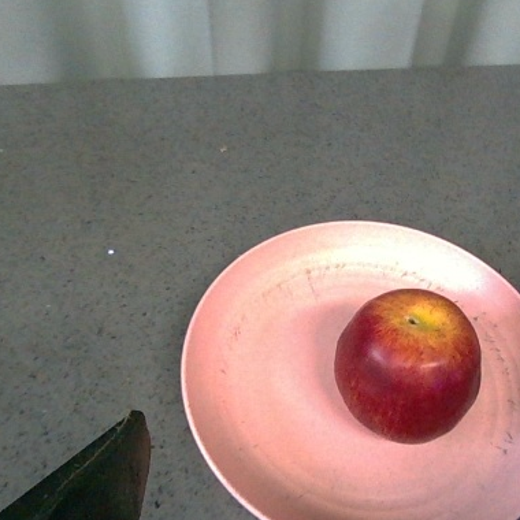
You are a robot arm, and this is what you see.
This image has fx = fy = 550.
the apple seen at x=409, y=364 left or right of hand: Right
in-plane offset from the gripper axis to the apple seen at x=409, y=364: 3.8 centimetres right; 8.4 centimetres down
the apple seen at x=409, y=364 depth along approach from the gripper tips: 14.4 centimetres
